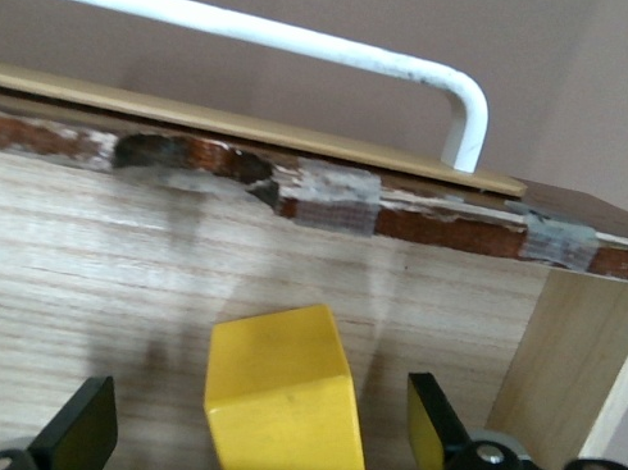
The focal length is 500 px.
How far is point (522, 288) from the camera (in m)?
0.211
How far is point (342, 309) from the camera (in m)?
0.206
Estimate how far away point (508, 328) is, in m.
0.217
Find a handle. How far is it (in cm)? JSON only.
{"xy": [215, 16], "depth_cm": 13.7}
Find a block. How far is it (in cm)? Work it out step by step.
Location: (282, 419)
Edges: (207, 420), (353, 393)
Size in the image = √((353 - 207)² + (420 - 393)²) = 148 px
Actual size ≈ 4.8 cm
Depth = focal length · actual size / size in the image = 500 · 4.8 / 148 = 16.2 cm
